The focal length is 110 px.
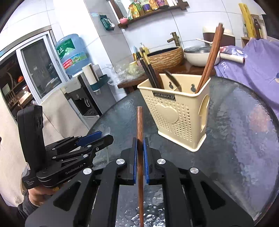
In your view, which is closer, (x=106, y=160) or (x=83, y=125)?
(x=106, y=160)

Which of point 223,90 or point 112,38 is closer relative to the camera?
point 223,90

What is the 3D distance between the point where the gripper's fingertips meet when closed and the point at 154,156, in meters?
0.047

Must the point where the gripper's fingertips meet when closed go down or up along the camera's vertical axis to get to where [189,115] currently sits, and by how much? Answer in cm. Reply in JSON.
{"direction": "up", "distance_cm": 3.3}

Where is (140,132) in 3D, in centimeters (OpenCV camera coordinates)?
(0.1, 2.4, 12.9)

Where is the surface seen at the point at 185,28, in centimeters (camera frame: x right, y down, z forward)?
(44.9, -82.0, 72.5)

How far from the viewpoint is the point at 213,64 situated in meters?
0.134

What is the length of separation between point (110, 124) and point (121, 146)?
157 mm

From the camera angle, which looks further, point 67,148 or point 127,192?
point 127,192

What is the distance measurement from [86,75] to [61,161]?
826mm

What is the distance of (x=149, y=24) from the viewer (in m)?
0.830

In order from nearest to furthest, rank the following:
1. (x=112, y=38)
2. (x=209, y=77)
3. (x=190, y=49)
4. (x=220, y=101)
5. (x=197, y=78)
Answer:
(x=209, y=77) < (x=197, y=78) < (x=220, y=101) < (x=190, y=49) < (x=112, y=38)

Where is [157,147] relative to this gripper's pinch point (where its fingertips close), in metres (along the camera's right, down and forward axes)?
(0.048, 0.057, 0.144)

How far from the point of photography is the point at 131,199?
17.8 cm

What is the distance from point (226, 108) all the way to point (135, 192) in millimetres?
361

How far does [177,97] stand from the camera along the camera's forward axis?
159mm

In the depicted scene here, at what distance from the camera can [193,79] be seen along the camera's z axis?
7.32 inches

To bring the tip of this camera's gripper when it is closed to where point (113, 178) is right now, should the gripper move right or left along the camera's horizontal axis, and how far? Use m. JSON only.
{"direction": "left", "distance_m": 0.017}

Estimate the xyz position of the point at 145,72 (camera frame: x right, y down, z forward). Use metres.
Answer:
(0.016, -0.096, 0.245)

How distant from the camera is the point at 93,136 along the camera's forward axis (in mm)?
196

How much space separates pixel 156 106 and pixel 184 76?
87 millimetres

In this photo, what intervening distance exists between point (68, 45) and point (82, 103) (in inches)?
24.06

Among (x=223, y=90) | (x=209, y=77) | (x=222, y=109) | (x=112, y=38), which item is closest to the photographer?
(x=209, y=77)

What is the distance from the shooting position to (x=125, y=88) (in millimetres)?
1001

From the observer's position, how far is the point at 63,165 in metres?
0.097

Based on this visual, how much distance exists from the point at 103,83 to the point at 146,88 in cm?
76.9

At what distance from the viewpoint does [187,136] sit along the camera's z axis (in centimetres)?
20.6
